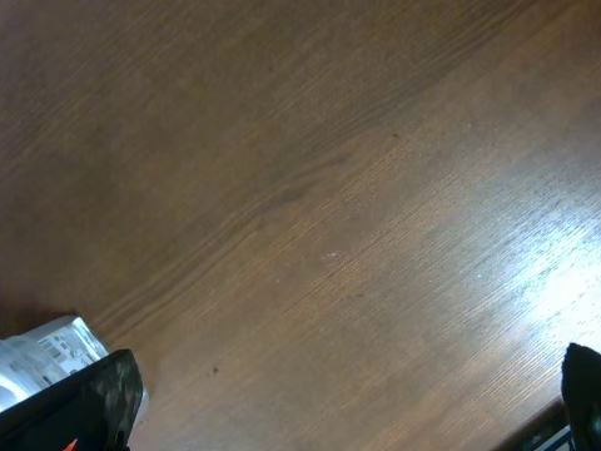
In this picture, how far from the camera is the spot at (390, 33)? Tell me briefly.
About 34.4 cm from the camera.
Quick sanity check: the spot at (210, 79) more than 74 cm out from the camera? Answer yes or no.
No.
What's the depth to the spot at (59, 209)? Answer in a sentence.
It's roughly 37.7 cm from the lens.
